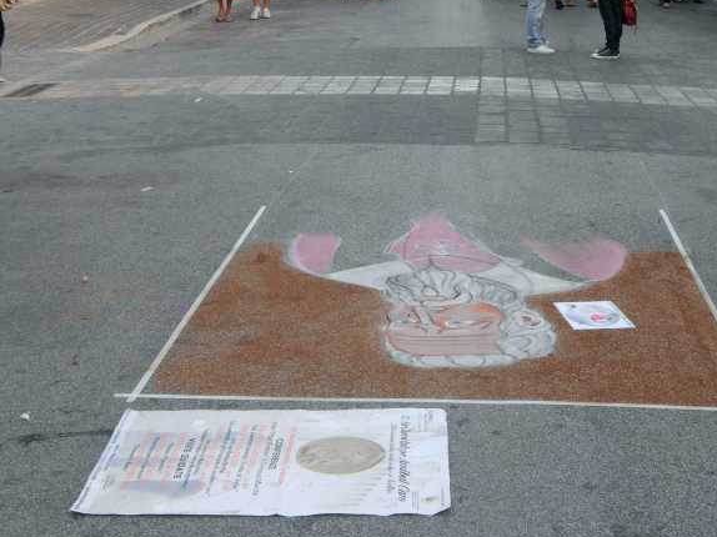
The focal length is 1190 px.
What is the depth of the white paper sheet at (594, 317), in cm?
488.3
